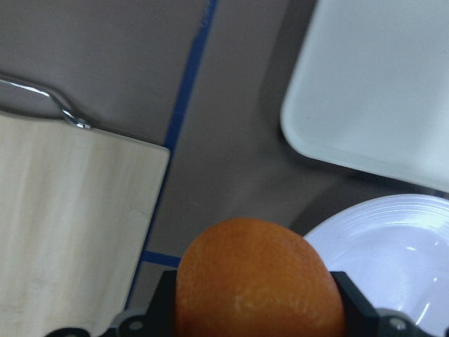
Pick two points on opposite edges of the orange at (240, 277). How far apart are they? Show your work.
True size ≈ 5.9 cm
Endpoints: (177, 277), (331, 277)
Size in pixels = 331 − 177 = 154 px
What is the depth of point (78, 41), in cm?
22.3
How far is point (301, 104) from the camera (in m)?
0.248
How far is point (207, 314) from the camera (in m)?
0.105
